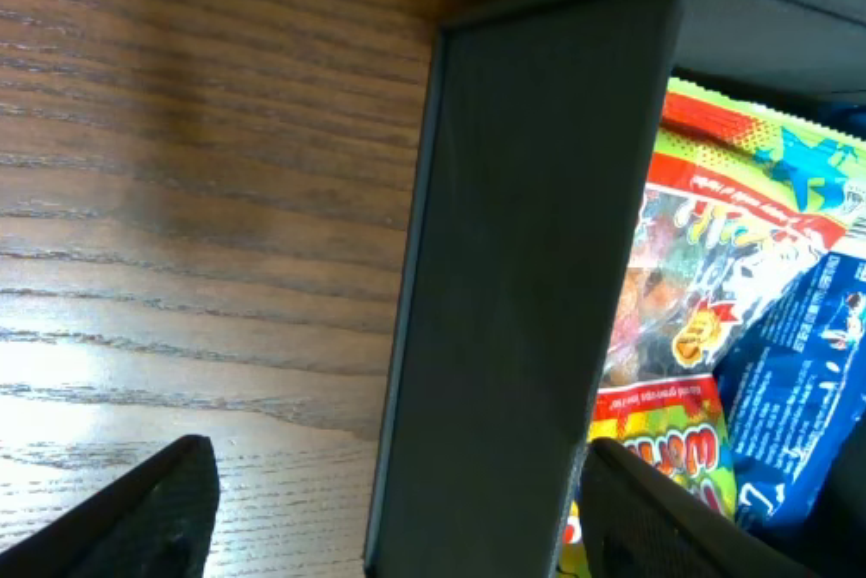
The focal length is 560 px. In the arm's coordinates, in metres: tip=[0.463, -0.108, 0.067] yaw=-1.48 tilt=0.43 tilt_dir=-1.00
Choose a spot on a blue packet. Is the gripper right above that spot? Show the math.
Blue packet: at (797, 371)
Where the gripper would land: (296, 322)
Gap right in the image ≈ 0.171 m
Gap up in the image ≈ -0.029 m
Image right, in the arm's axes = (cos(yaw), sin(yaw)) = (cos(-1.48), sin(-1.48)) = (0.091, -0.996)
Image up, in the arm's axes = (-sin(yaw), cos(yaw)) = (0.996, 0.091)
Move = gap right * image right + gap up * image up = 0.171 * (0.091, -0.996) + (-0.029) * (0.996, 0.091) = (-0.013, -0.173) m
New position = tip + move = (0.463, -0.108) + (-0.013, -0.173) = (0.450, -0.281) m
Distance to move = sqrt((-0.013)^2 + (-0.173)^2) = 0.173 m
Lined up (within 0.02 m)? 0.173 >= 0.02, so no
